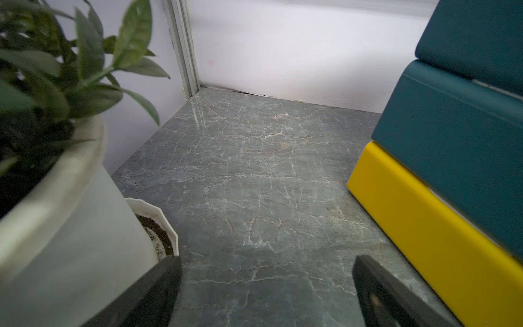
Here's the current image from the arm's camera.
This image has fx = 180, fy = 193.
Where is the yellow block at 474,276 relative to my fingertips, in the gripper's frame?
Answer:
right: 0.154 m, then down: 0.043 m, then forward: 0.021 m
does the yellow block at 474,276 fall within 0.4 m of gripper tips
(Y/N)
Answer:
Y
